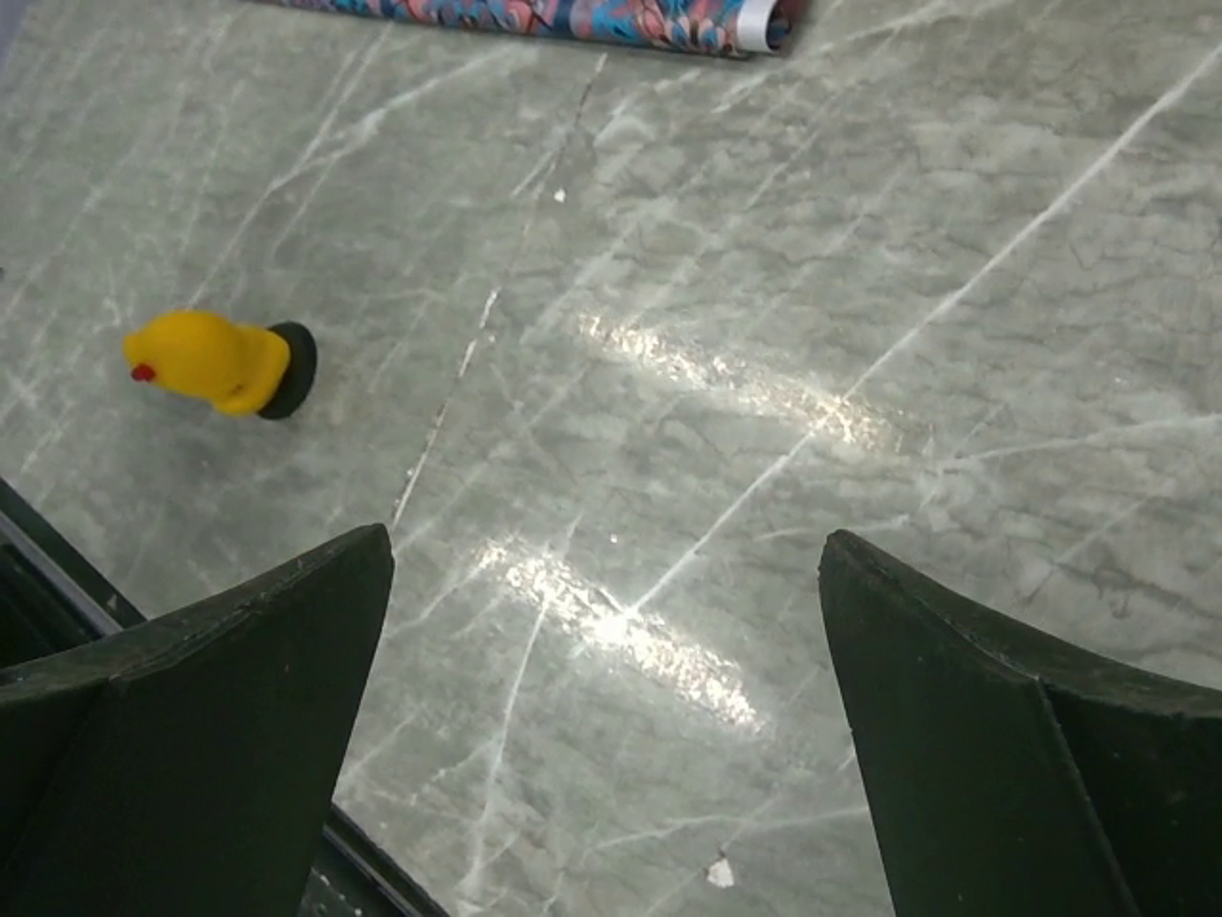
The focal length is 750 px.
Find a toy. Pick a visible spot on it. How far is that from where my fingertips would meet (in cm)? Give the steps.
Where the fingertips would meet: pixel (598, 548), depth: about 14.9 cm
Toy: pixel (243, 367), depth: about 31.7 cm
Ahead = object depth - fingertip depth = 31.7 - 14.9 = 16.8 cm
Right of the fingertips: about -15.7 cm
Down from the fingertips: about -5.5 cm
Straight-line distance = sqrt(ahead^2 + right^2 + down^2) = sqrt(16.8^2 + (-15.7)^2 + (-5.5)^2) = 23.6 cm
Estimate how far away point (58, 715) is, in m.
0.066
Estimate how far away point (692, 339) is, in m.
0.259
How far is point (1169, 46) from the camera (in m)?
0.210
